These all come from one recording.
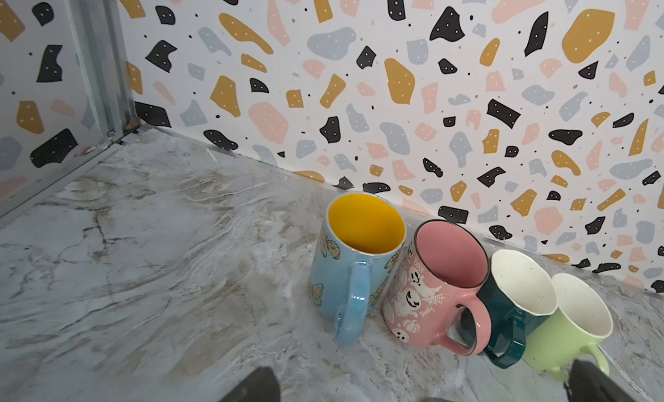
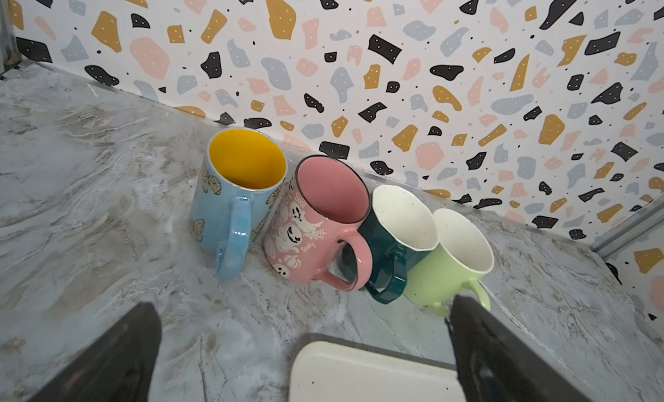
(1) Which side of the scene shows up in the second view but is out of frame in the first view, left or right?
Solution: right
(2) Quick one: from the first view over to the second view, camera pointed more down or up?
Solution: down
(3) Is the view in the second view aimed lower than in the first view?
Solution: yes
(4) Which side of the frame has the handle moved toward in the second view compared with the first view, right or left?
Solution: left
